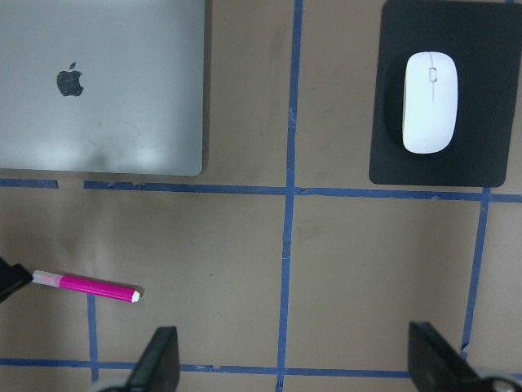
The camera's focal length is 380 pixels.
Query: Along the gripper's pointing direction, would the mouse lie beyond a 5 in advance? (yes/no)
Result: Yes
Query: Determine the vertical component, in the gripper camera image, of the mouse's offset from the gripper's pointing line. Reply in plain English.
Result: 5.2 in up relative to the gripper axis.
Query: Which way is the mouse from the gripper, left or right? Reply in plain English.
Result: right
